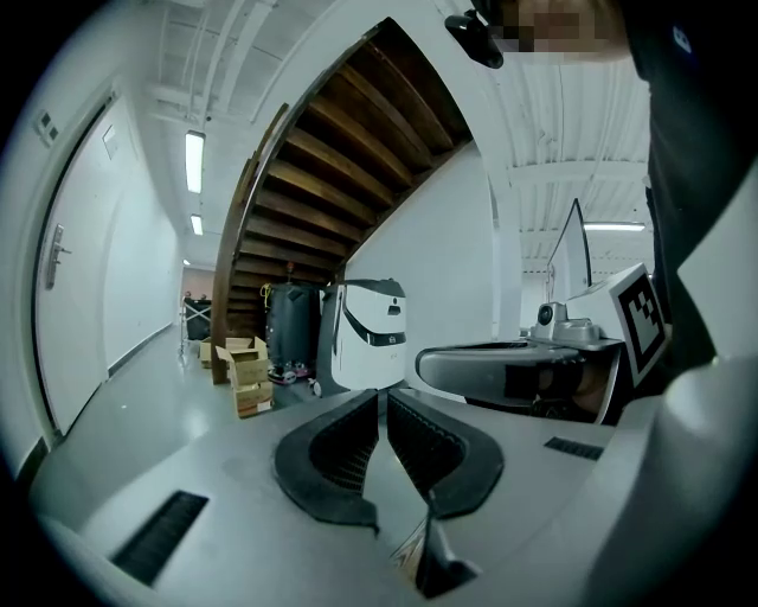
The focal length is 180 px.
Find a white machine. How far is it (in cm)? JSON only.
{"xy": [361, 342], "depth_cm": 125.3}
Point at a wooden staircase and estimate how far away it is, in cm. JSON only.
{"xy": [383, 152], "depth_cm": 126.2}
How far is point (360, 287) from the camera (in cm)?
131.1
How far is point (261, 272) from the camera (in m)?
1.774
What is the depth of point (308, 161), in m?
1.127
